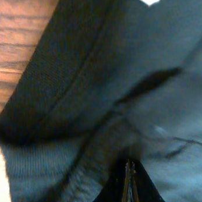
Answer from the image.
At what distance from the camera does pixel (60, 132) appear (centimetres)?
9.9 cm.
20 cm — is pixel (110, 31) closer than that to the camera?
Yes.
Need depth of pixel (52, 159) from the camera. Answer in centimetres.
10.4 cm.
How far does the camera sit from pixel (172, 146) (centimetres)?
9.9 cm.
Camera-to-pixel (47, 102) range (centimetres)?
9.2 cm.
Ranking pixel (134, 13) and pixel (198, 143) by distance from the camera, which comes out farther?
Pixel (198, 143).
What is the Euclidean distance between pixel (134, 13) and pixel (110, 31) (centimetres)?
1.2 cm.
